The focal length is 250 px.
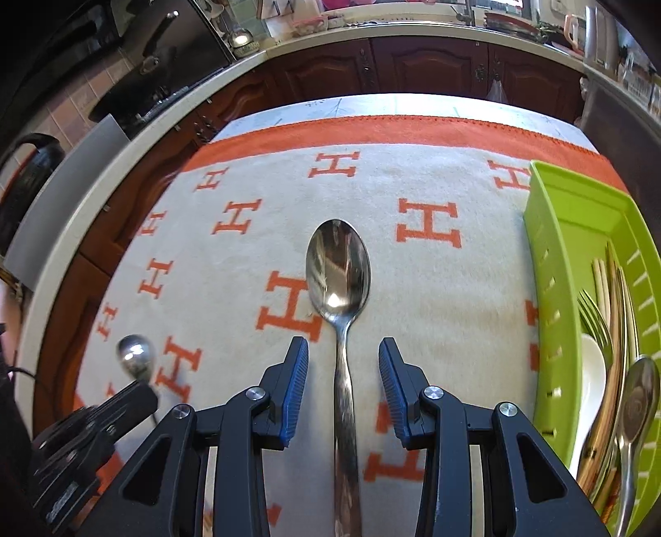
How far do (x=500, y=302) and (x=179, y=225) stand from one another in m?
0.325

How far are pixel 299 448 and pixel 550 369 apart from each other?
0.144 metres

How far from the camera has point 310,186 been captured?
8.74 inches

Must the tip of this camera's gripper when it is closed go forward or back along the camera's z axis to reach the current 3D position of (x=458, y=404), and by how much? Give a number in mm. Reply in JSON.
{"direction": "back", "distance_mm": 57}

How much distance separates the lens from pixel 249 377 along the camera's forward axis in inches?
5.75

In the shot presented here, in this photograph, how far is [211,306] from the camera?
0.180m

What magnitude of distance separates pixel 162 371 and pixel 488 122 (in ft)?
1.430

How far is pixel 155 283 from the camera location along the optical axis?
0.213 meters

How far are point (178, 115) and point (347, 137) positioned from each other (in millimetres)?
428

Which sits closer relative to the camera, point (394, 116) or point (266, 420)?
point (266, 420)

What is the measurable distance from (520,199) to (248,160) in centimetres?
30.7

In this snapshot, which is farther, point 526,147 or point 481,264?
point 526,147

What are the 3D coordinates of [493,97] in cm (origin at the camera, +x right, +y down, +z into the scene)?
(49.3, -60.3, 53.9)

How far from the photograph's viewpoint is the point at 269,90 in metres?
0.662

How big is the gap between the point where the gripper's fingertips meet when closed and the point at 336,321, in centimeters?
2.2

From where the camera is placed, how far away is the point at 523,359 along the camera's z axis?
11.4 centimetres

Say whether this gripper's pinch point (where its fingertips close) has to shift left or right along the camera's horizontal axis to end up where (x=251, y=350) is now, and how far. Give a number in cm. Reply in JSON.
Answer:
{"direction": "left", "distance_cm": 6.0}

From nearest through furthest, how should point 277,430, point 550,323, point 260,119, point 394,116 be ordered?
point 277,430, point 550,323, point 394,116, point 260,119

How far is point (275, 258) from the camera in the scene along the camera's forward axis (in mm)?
188

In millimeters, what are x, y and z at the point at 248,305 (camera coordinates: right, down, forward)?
(-67, 16, 173)

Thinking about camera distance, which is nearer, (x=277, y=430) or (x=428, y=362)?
(x=277, y=430)

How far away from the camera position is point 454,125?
236mm

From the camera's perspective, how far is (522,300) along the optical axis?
131 millimetres

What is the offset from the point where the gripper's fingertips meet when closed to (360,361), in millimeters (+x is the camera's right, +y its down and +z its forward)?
(10, 7, 8)

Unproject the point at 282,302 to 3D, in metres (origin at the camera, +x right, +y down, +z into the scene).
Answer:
(-0.040, 0.013, 0.168)

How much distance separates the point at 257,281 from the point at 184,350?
0.270 feet

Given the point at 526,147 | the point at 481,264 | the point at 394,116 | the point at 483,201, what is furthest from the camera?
the point at 394,116
